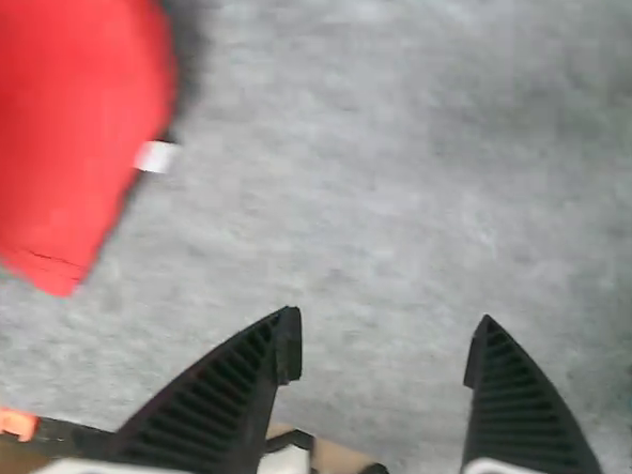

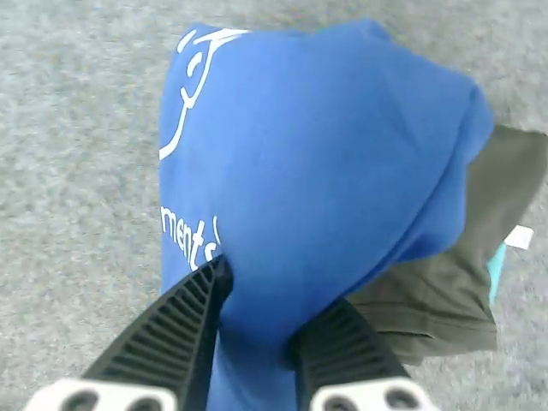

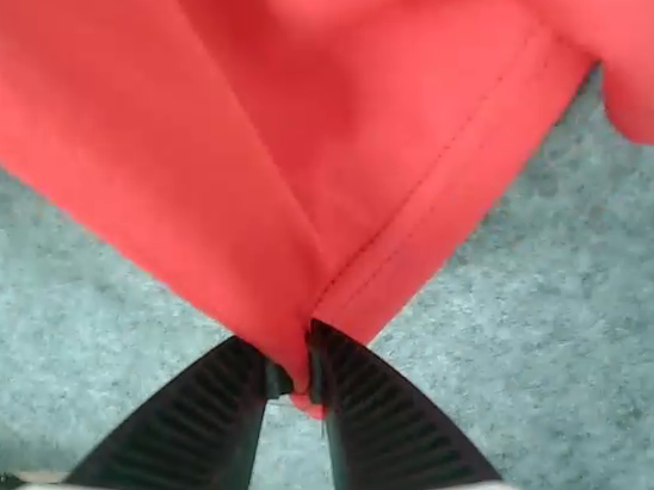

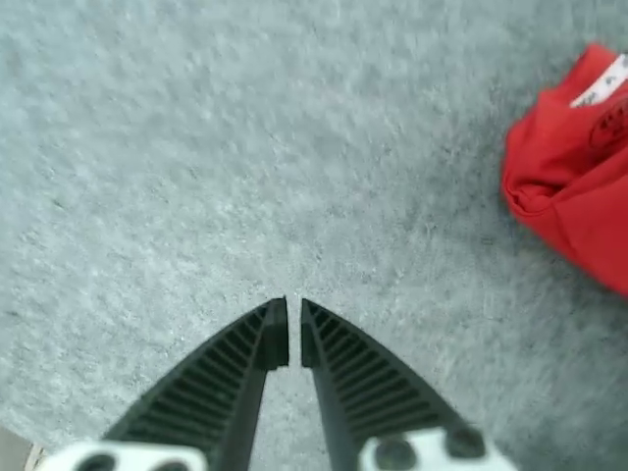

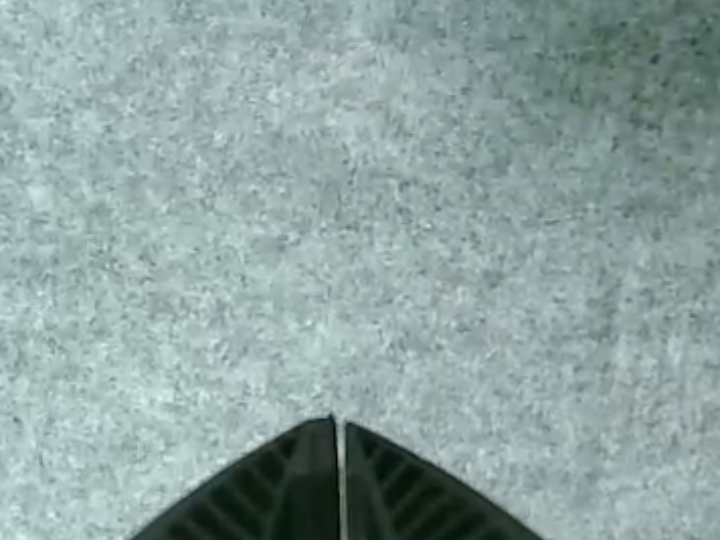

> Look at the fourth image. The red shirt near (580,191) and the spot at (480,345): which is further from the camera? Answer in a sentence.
That's the spot at (480,345).
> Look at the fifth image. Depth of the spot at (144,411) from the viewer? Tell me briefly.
Looks like 232 millimetres.
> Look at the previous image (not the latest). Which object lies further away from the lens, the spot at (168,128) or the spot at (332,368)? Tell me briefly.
Looks like the spot at (168,128).
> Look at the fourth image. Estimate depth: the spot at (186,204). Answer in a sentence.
I'd estimate 276 millimetres.
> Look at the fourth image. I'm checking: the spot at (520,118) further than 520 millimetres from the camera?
no
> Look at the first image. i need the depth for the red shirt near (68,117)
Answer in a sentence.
It's roughly 185 millimetres from the lens.
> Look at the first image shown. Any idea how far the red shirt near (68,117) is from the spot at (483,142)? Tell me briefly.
Straight line: 156 millimetres.
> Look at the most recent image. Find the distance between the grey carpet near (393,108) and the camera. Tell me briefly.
Roughly 207 millimetres from the viewpoint.
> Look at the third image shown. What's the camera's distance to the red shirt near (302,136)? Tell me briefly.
Depth: 148 millimetres.
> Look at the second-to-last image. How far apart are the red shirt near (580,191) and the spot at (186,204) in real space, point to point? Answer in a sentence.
It's about 216 millimetres.
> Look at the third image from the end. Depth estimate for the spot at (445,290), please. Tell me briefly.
179 millimetres from the camera.
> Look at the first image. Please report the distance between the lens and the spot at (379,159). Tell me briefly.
Estimated at 188 millimetres.
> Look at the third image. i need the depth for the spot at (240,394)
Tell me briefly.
104 millimetres.
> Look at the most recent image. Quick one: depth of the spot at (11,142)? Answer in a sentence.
I'd say 221 millimetres.
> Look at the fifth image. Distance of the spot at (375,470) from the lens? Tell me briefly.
Somewhere near 122 millimetres.
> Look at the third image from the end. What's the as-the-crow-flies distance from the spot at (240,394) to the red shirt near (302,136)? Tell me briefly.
Estimated: 74 millimetres.
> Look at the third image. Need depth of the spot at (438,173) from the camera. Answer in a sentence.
The spot at (438,173) sits about 146 millimetres away.
